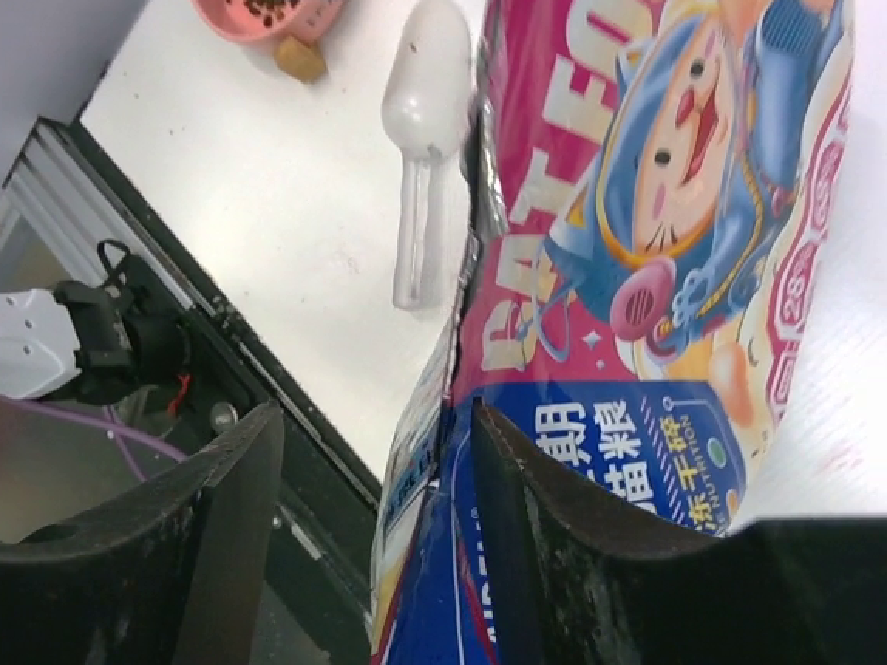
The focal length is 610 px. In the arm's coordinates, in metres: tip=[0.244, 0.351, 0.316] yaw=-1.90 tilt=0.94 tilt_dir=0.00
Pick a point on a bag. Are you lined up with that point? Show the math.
Bag: at (663, 104)
Going straight down, the gripper lands at: (568, 363)
Error right in the picture ≈ 0.065 m
Error up in the picture ≈ 0.087 m
Picture right, in the arm's axes = (cos(yaw), sin(yaw)) = (cos(-1.90), sin(-1.90)) = (-0.323, -0.946)
Picture up, in the arm's axes = (-sin(yaw), cos(yaw)) = (0.946, -0.323)
Move = error right × picture right + error up × picture up = 0.065 × (-0.323, -0.946) + 0.087 × (0.946, -0.323) = (0.061, -0.090) m
New position = tip + move = (0.244, 0.351) + (0.061, -0.090) = (0.305, 0.261) m
Distance to move = √(0.061² + (-0.090)²) = 0.109 m
Lined up (within 0.02 m)? 0.109 ≥ 0.02, so no
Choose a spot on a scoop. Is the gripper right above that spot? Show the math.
Scoop: at (430, 88)
Going straight down, the gripper lands at: (568, 363)
Error right in the picture ≈ -0.086 m
Error up in the picture ≈ 0.192 m
Picture right, in the arm's axes = (cos(yaw), sin(yaw)) = (cos(-1.90), sin(-1.90)) = (-0.323, -0.946)
Picture up, in the arm's axes = (-sin(yaw), cos(yaw)) = (0.946, -0.323)
Move = error right × picture right + error up × picture up = -0.086 × (-0.323, -0.946) + 0.192 × (0.946, -0.323) = (0.209, 0.019) m
New position = tip + move = (0.244, 0.351) + (0.209, 0.019) = (0.453, 0.370) m
Distance to move = √(0.209² + 0.019²) = 0.210 m
Lined up (within 0.02 m)? 0.210 ≥ 0.02, so no
